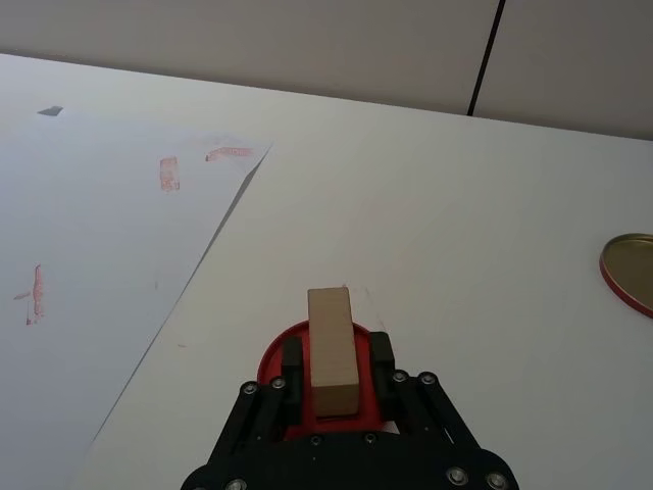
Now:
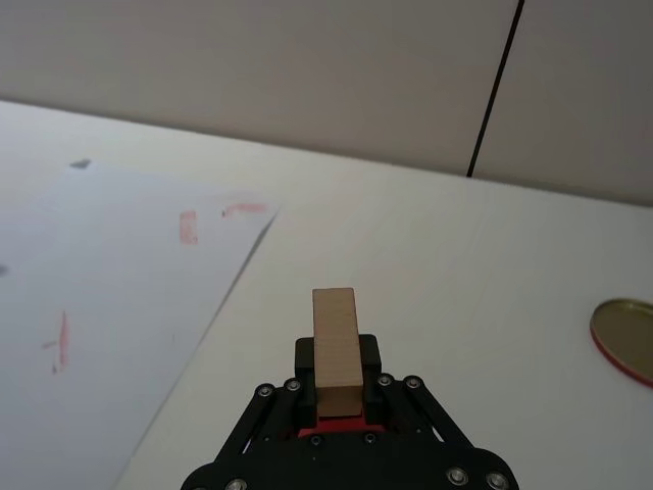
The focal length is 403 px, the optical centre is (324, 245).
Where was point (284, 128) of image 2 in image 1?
[270, 67]
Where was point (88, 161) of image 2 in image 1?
[59, 109]
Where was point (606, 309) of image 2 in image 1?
[617, 246]
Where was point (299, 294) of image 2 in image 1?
[290, 238]
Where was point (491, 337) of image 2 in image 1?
[495, 277]
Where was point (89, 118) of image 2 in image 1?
[58, 64]
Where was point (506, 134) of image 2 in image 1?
[510, 65]
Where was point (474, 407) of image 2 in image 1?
[478, 348]
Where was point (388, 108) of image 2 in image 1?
[382, 40]
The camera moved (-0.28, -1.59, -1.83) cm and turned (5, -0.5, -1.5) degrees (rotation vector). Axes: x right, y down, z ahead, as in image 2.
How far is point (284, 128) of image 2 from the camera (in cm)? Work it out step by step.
Match in image 1: (270, 67)
Lens distortion: small
Corrected for the turn = (270, 67) rotated by (-5, 0.5, 1.5) degrees = (279, 106)
Disparity in y = 106 − 128 = -22 px
Pixels from centre = 106 − 245 = -139 px
Depth = (focal length × move down − pixels from centre × move ahead) / disparity = (403 × (-1.59) − (-139) × (-1.83)) / (-22) = (-640.77 − 254.37) / (-22) = -895.14 / (-22) = 40.7 cm
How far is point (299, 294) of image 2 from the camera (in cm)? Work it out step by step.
Match in image 1: (290, 238)
Lens distortion: small
Corrected for the turn = (290, 238) rotated by (-5, 0.5, 1.5) degrees = (293, 272)
Disparity in y = 272 − 294 = -22 px
Pixels from centre = 272 − 245 = 27 px
Depth = (focal length × move down − pixels from centre × move ahead) / disparity = (403 × (-1.59) − 27 × (-1.83)) / (-22) = (-640.77 − (-49.41)) / (-22) = -591.36 / (-22) = 26.9 cm
